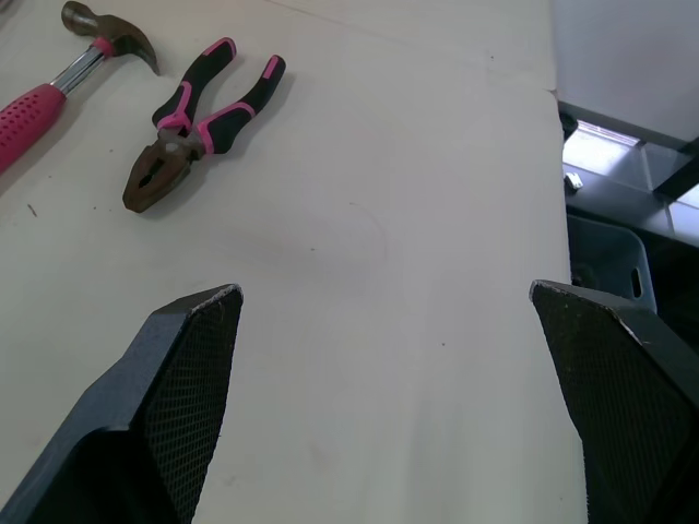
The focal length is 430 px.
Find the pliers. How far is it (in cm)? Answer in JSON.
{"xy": [164, 164], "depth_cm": 23.3}
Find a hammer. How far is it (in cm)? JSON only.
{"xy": [33, 114], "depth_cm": 23.7}
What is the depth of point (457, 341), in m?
0.224
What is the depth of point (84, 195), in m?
0.226
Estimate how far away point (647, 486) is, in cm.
6.4
